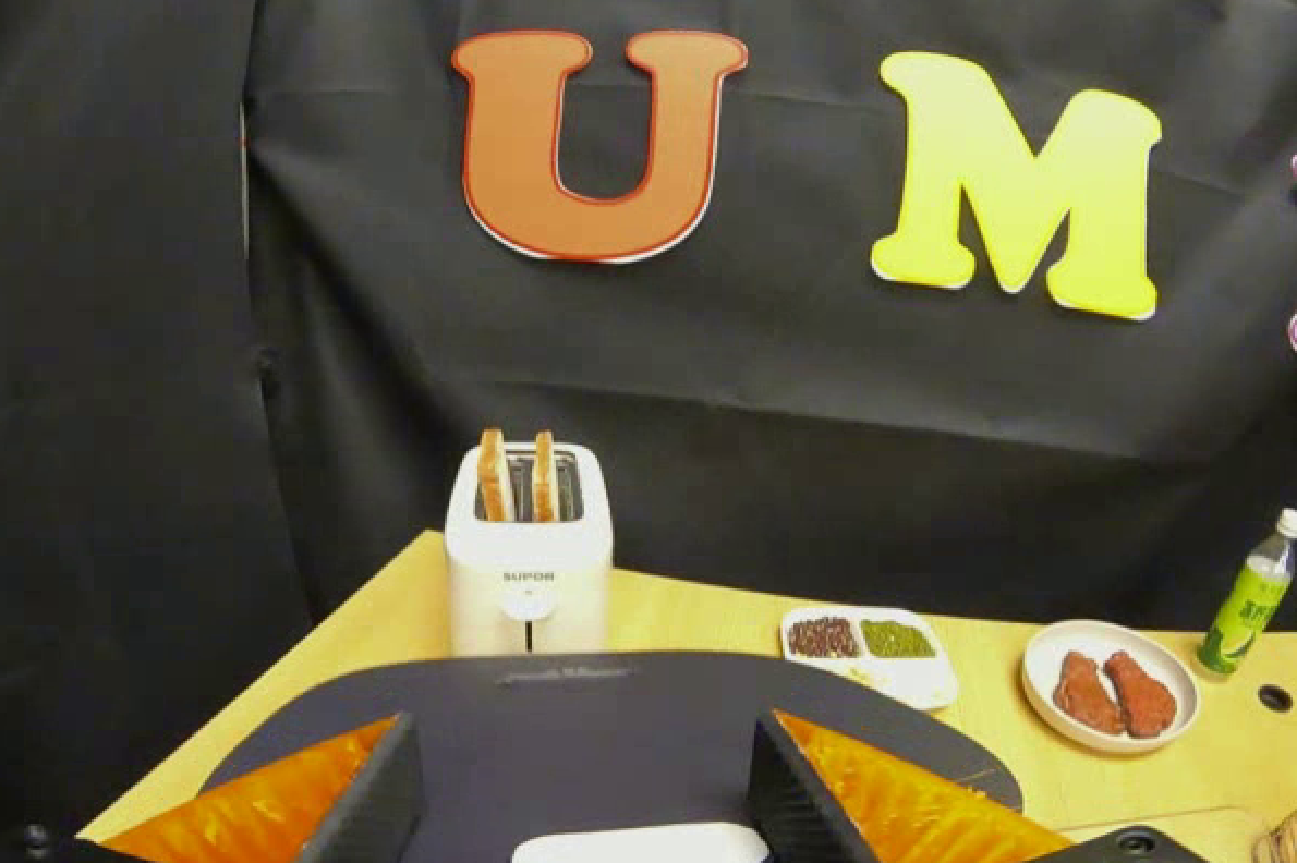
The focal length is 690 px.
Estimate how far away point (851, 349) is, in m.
0.683
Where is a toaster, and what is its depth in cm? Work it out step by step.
Position in the image: (524, 572)
Opposite edges: (448, 551), (612, 546)
Span in pixels = √((612 − 448)² + (551 − 546)²) = 164 px
Real span ≈ 11.0 cm
Depth = focal length × real span ÷ span in pixels = 690 × 11.0 ÷ 164 = 46.3 cm
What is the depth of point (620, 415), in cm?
74.4
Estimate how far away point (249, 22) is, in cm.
57.3
